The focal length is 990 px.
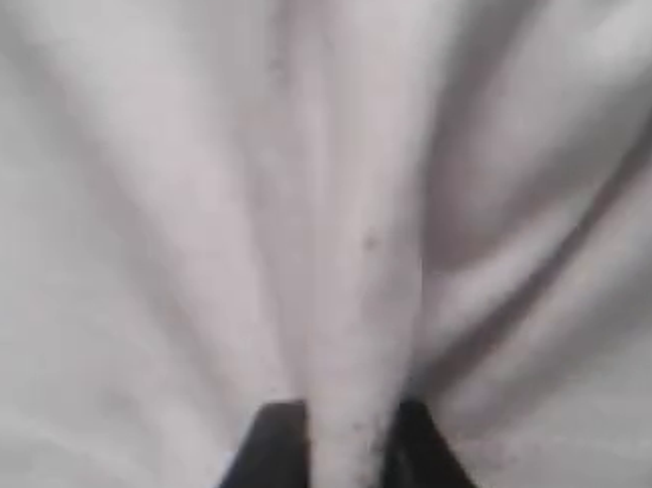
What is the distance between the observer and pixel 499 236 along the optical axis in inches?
4.92

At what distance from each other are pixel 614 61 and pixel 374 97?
0.029m

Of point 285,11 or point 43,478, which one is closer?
point 285,11

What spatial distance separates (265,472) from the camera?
0.095 metres

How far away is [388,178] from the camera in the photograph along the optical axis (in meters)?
0.118

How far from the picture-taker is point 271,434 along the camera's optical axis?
0.104 metres

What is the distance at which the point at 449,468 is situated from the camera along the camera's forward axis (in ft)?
0.324

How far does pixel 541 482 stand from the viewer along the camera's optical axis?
0.130m

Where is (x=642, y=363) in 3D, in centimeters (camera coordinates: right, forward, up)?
(4.1, 13.0, -1.6)

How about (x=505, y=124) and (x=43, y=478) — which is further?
(x=43, y=478)

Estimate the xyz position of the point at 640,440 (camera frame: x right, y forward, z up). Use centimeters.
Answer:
(4.1, 13.0, -2.6)

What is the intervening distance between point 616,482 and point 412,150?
52mm

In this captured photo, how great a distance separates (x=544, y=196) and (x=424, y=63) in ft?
0.075

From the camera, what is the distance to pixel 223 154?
0.129m

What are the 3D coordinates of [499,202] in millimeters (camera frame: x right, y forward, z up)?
(22, 123, 5)

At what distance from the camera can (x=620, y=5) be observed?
0.390 feet

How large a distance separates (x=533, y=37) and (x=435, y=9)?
0.044 feet

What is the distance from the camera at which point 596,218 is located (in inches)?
4.94

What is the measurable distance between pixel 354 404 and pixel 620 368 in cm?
4.0
